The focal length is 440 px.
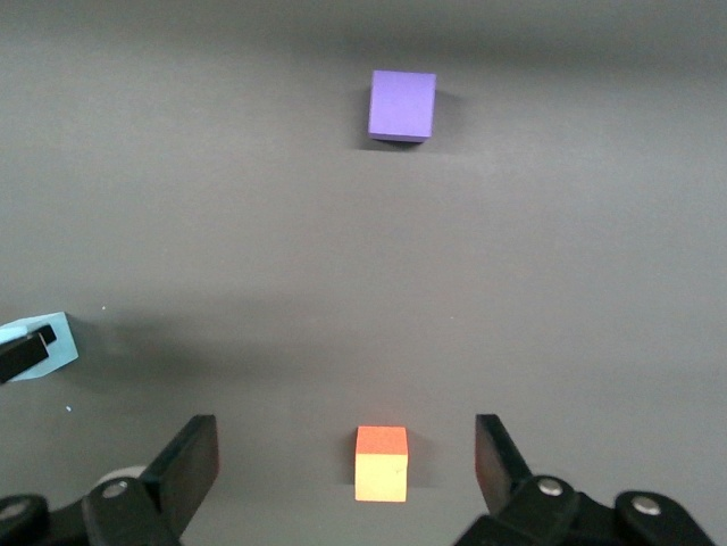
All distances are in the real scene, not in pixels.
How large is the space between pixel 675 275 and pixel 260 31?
549mm

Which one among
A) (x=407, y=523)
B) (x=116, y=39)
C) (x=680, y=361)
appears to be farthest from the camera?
(x=407, y=523)

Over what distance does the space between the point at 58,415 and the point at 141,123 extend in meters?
0.395

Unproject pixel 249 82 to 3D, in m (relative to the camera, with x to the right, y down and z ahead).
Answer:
(-0.130, -0.213, 0.486)

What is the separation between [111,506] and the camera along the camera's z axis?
0.100 meters

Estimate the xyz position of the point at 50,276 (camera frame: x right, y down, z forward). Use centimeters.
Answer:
(-38.9, 0.3, 53.6)

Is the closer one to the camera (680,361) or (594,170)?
(594,170)

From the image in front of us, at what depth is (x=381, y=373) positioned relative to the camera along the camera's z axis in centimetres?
54.6

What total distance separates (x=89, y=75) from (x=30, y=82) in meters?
0.069

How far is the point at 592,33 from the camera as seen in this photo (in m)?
0.466

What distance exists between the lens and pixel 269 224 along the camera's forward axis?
515mm

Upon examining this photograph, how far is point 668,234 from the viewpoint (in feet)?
1.652

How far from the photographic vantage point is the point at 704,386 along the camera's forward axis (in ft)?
1.764

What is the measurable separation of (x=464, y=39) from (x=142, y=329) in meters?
0.507

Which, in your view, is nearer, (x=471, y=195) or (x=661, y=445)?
(x=471, y=195)

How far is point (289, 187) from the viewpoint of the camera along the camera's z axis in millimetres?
506

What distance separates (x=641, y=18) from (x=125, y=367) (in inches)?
28.38

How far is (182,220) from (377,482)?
0.384 metres

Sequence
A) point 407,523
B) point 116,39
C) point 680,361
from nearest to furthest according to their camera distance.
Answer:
point 116,39, point 680,361, point 407,523

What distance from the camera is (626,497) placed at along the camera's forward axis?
0.103 meters

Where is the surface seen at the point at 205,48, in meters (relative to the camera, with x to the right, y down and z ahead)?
(-0.178, -0.249, 0.480)

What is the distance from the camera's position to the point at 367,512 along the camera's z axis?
0.586 meters
